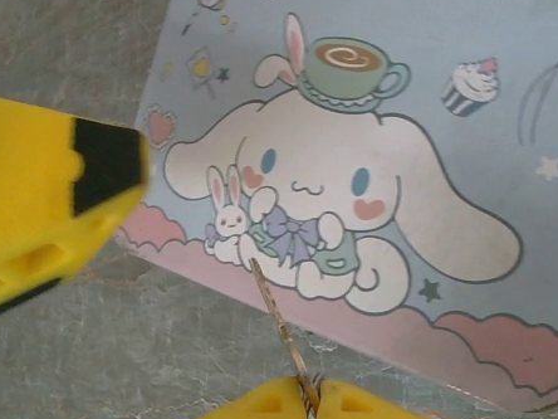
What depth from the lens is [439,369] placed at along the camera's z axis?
120 mm

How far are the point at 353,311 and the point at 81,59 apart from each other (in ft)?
1.044

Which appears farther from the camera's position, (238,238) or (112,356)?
(112,356)

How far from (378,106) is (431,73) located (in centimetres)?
1.7

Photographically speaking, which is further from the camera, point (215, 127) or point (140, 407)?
point (140, 407)

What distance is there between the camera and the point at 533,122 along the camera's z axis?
0.117 m

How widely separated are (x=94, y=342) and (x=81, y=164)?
0.235 m

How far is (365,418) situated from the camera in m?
0.074

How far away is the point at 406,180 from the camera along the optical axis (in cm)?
13.3

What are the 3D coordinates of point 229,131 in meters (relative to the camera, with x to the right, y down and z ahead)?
(-0.017, -0.027, 0.174)

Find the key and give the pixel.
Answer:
[282,329]

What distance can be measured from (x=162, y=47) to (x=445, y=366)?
15.9 centimetres

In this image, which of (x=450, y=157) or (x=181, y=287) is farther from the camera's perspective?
(x=181, y=287)

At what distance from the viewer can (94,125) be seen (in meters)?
0.111

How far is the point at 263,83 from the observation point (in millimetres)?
168

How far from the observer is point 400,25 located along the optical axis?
5.59 inches

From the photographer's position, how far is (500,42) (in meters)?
0.124

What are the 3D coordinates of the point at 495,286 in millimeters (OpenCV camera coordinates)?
(53, 19, 116)
